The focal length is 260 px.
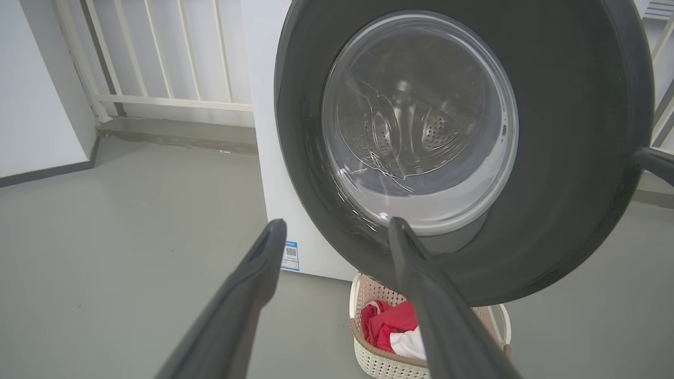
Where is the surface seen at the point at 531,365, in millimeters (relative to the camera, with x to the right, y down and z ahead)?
(401, 373, 519)

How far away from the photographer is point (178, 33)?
3.846ft

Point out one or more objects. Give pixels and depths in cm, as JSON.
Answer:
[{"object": "white railing", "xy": [158, 58], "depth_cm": 125.3}, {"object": "door", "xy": [463, 131], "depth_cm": 46.1}]

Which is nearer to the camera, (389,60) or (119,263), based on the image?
(389,60)

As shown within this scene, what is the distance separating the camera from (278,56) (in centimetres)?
41.2

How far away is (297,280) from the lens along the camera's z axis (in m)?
0.705

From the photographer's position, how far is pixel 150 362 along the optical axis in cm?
51.2

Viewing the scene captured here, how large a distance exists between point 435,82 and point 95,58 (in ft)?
5.828

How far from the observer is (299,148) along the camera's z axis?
0.479m

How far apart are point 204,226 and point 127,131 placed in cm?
104.4

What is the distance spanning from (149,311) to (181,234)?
0.288m

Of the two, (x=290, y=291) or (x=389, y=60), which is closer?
(x=389, y=60)

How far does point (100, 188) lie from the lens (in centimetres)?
110.7

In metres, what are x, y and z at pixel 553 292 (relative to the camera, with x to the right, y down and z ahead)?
(0.574, 0.286, 0.671)

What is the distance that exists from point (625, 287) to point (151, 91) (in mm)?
2107

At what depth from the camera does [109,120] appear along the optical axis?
1542 millimetres

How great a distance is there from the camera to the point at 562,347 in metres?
0.547
